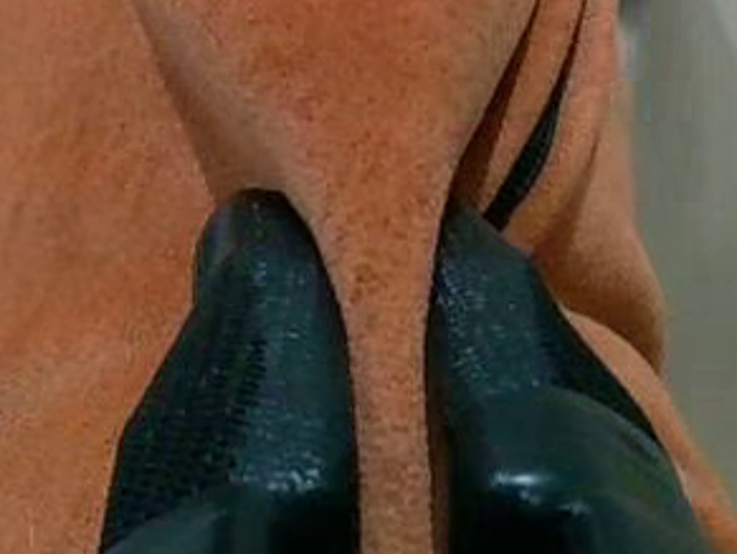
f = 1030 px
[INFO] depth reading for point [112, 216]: 120 mm
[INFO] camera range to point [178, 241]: 113 mm
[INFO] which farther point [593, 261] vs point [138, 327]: Point [593, 261]
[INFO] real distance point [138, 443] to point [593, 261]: 81 mm
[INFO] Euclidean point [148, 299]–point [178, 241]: 7 mm
